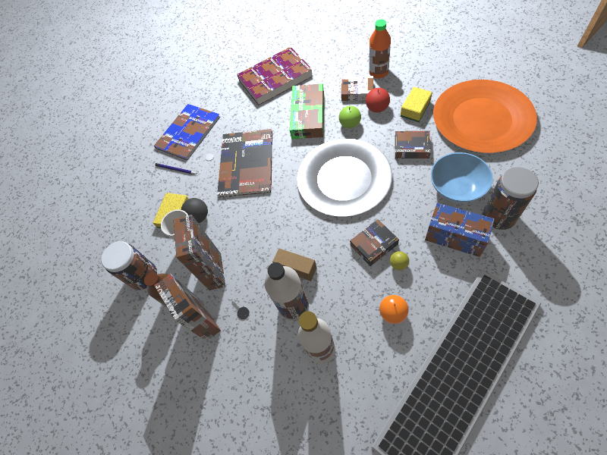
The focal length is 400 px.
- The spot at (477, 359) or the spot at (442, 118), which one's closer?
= spot at (477, 359)
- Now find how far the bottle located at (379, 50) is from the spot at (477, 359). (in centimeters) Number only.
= 83.7
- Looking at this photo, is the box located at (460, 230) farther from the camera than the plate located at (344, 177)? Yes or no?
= no
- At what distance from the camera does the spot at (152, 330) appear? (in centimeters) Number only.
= 93.1
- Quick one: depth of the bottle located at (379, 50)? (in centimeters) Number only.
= 112.9
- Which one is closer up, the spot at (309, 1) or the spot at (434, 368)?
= spot at (434, 368)
